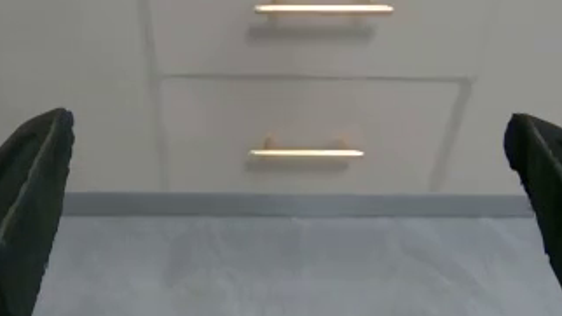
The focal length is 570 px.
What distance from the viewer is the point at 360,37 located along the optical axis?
706mm

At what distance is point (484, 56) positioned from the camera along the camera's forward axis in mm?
737

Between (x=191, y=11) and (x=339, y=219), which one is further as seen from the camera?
(x=339, y=219)

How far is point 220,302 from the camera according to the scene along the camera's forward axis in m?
0.82

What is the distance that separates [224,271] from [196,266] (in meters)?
0.04

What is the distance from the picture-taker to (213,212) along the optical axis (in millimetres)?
933

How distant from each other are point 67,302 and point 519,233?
0.70 metres

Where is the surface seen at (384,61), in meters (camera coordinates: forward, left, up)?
(0.735, -0.131, 0.123)

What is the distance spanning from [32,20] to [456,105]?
1.843 ft

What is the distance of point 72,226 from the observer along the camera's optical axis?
0.91m

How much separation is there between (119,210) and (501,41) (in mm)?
624

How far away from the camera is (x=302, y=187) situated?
90.3cm

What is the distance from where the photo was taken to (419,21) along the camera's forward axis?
2.281ft

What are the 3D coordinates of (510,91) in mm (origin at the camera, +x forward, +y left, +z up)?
(783, -308, 90)

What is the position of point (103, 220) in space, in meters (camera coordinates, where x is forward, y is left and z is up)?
(0.917, 0.288, -0.102)

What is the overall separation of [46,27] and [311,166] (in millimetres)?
421

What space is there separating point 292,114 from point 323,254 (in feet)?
0.77

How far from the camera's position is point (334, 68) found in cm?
73.7

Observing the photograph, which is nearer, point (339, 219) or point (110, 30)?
point (110, 30)

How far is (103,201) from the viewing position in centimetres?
93.1
